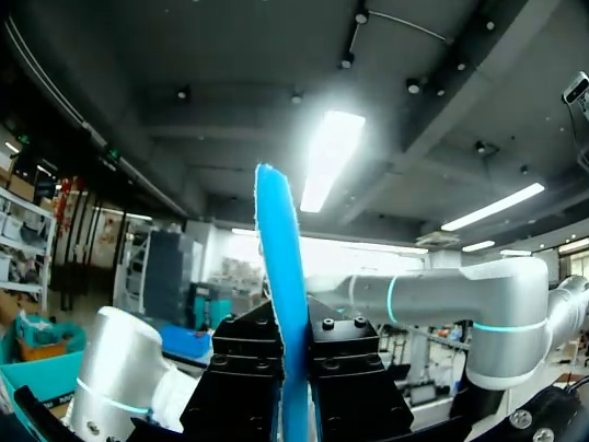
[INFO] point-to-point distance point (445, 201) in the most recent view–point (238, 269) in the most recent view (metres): 4.08
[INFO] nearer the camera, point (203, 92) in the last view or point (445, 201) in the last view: point (203, 92) in the last view
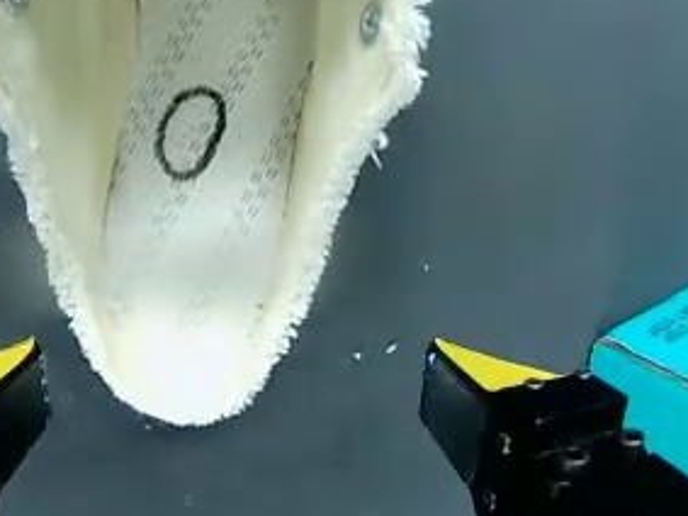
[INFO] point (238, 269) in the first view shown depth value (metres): 4.60
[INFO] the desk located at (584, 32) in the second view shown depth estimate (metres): 0.21
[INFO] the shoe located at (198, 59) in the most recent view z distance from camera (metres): 0.16
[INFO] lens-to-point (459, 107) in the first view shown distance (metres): 1.28
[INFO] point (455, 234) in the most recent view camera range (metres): 0.21
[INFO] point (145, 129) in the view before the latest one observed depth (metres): 2.34
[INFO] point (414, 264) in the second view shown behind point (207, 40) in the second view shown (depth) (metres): 0.05
